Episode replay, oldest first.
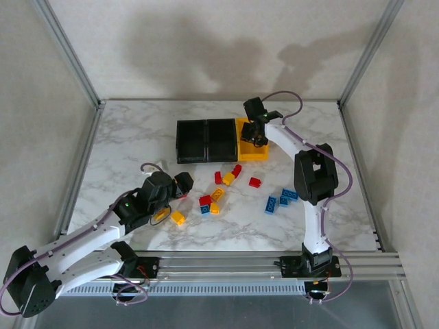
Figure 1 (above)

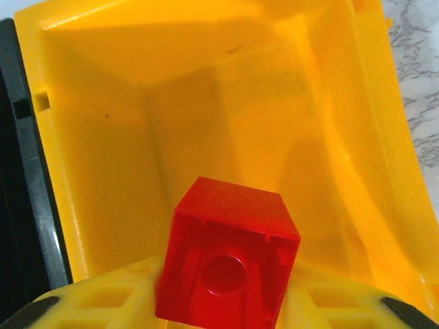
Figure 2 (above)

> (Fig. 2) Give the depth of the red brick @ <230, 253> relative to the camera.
2.7 inches
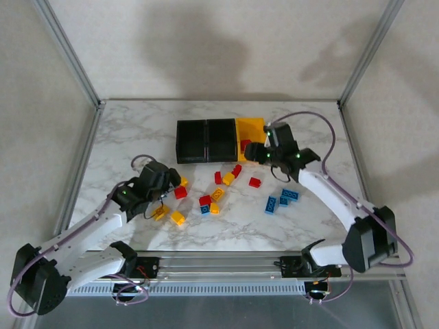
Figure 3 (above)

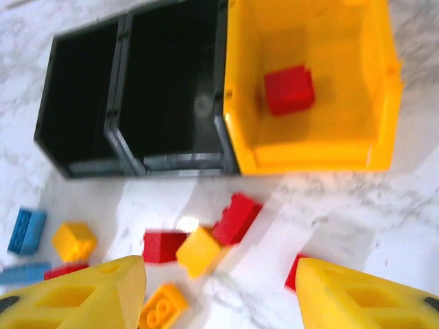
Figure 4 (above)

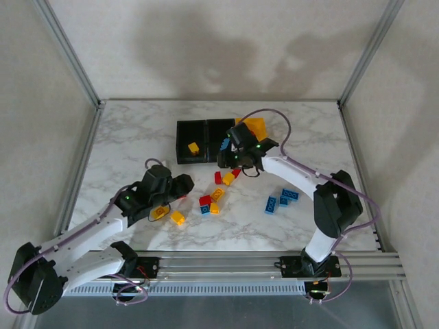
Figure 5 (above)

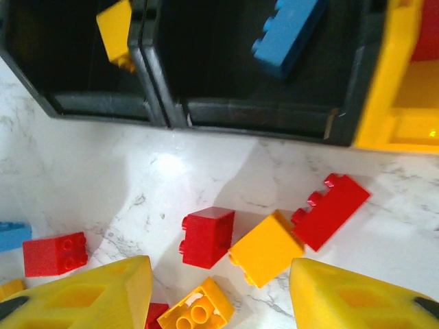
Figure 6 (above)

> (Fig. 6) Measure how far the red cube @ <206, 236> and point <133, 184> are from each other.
4.1 inches
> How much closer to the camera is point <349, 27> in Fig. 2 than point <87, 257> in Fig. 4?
10.3 inches
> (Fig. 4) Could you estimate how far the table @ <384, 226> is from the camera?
8.8 inches
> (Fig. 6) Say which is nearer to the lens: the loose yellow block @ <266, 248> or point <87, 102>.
the loose yellow block @ <266, 248>
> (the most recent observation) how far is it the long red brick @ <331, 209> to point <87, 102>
7.6 inches
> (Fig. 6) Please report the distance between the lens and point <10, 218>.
11.3 inches
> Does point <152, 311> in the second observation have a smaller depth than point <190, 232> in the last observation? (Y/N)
Y
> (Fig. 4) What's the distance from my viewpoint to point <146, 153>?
11.7 inches
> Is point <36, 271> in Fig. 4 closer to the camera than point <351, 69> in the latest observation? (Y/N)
N
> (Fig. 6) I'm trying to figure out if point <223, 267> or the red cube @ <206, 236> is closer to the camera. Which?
the red cube @ <206, 236>
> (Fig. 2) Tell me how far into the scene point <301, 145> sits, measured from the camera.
6.1 inches
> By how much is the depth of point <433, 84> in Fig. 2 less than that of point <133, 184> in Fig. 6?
3.8 inches
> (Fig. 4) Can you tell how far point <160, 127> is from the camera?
12.7 inches
